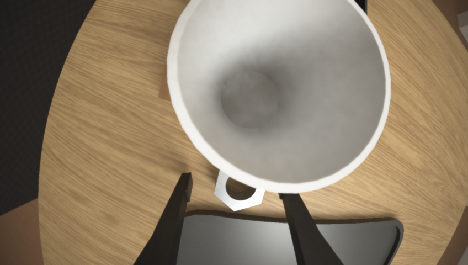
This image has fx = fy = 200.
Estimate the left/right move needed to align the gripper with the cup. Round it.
Right: 4 centimeters.

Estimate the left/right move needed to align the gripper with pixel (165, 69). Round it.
Left: 5 centimeters.

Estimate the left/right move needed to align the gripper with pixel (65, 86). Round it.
Left: 18 centimeters.

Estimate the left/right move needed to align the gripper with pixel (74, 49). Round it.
Left: 17 centimeters.

